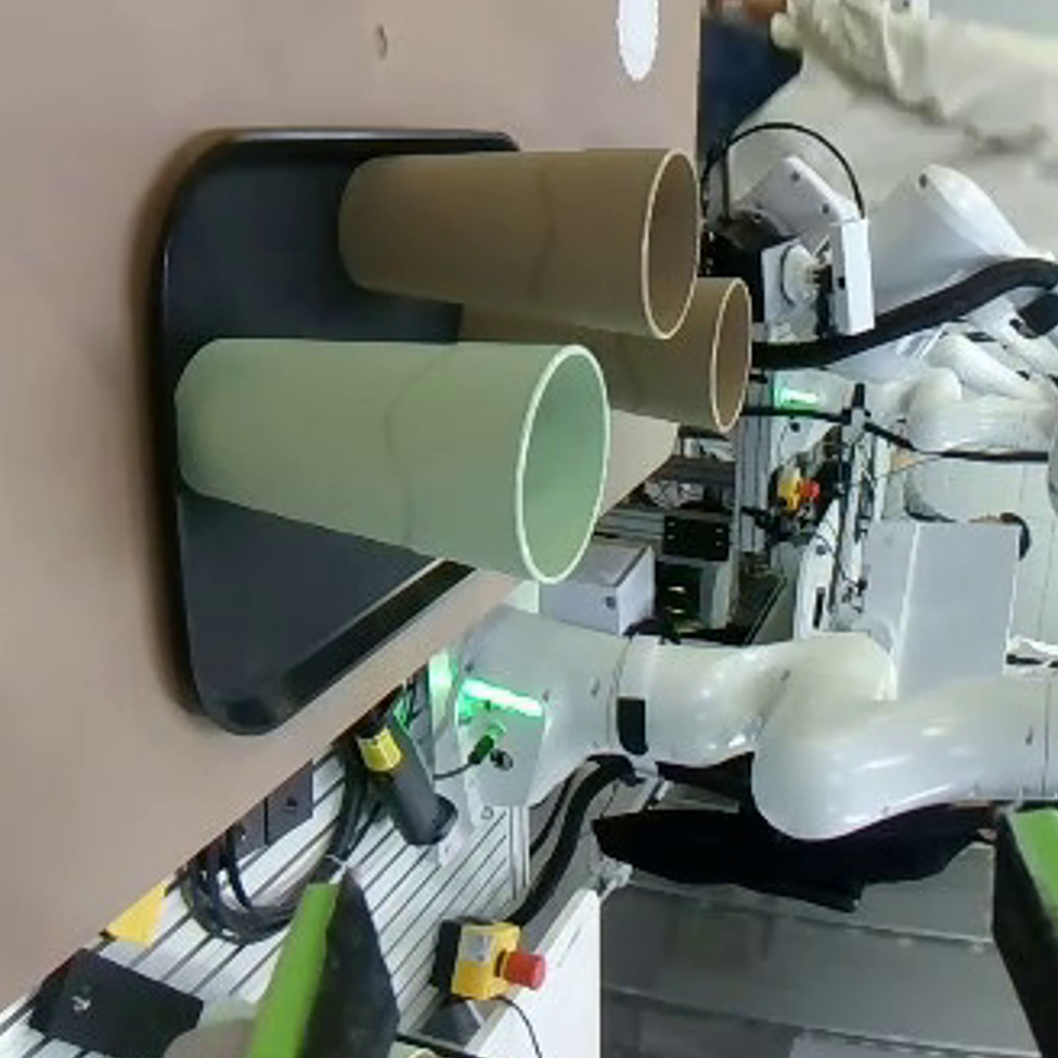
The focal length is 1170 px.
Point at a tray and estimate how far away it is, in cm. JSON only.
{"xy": [282, 601], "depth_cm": 52.0}
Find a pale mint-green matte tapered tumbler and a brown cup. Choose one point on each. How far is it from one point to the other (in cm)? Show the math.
Pale mint-green matte tapered tumbler: pixel (462, 453), depth ≈ 37.8 cm
Brown cup: pixel (556, 237), depth ≈ 48.1 cm
Offset across the image ≈ 9.0 cm
Depth offset = 48.1 - 37.8 = 10.3 cm
Straight-line distance = sqrt(offset across the image^2 + depth offset^2) = sqrt(9.0^2 + 10.3^2) = 13.7 cm
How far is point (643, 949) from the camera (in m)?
3.359
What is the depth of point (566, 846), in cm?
134.3
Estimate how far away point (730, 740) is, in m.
0.990
